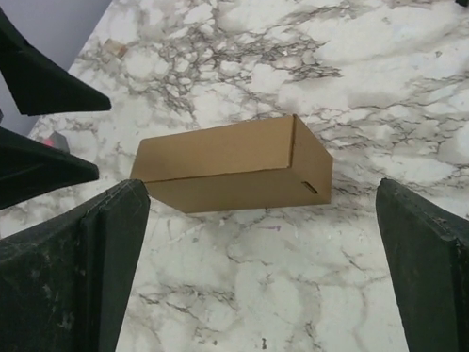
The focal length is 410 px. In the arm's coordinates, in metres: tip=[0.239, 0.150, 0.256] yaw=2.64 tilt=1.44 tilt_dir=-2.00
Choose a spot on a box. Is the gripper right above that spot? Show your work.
Box: pixel (253, 163)
Spot straight below the gripper: (402, 296)
Error right in the picture ≈ -0.087 m
Error up in the picture ≈ 0.099 m
Picture right, in the arm's axes = (cos(yaw), sin(yaw)) = (cos(2.64), sin(2.64)) = (-0.877, 0.481)
Picture up, in the arm's axes = (-sin(yaw), cos(yaw)) = (-0.481, -0.877)
Move = error right · picture right + error up · picture up = -0.087 · (-0.877, 0.481) + 0.099 · (-0.481, -0.877) = (0.029, -0.129) m
New position = tip + move = (0.239, 0.150) + (0.029, -0.129) = (0.268, 0.021) m
Length of the move = √(0.029² + (-0.129)²) = 0.132 m
Lined up (within 0.02 m)? 0.132 ≥ 0.02, so no
